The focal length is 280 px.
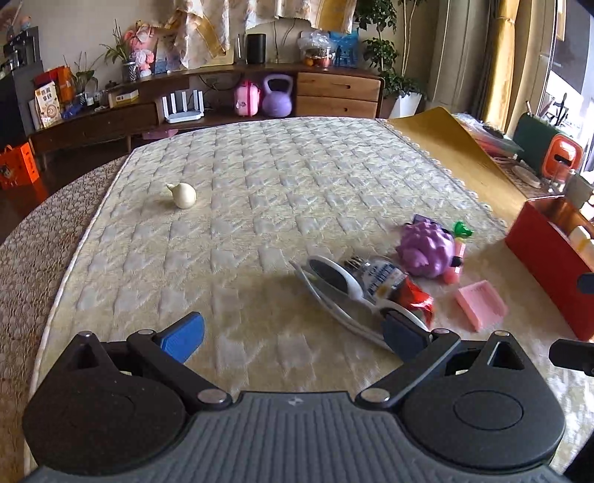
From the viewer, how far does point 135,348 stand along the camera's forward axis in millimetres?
77

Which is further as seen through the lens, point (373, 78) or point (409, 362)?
point (373, 78)

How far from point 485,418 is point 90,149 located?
7.525ft

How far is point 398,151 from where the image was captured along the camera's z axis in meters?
0.443

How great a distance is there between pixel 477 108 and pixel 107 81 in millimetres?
2497

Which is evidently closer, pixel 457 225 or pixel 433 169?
pixel 457 225

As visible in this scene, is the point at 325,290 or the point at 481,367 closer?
the point at 481,367

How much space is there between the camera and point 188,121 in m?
1.509

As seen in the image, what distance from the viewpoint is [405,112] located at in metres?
1.519

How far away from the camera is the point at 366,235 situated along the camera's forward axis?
0.895 feet

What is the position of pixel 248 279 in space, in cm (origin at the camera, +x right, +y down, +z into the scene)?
(-3.7, 2.6, 22.4)

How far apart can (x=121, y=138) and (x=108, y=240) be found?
169.6cm

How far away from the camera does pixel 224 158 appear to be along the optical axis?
0.387 meters

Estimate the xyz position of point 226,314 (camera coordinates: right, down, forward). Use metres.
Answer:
(-0.050, 0.050, 0.199)

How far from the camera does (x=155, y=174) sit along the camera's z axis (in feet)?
1.149

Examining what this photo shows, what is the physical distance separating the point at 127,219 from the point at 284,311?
0.694 feet

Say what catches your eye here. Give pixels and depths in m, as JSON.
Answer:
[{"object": "wooden sideboard", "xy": [334, 90], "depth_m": 1.413}, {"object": "purple kettlebell", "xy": [277, 96], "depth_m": 1.441}]

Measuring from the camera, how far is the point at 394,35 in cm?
129.8
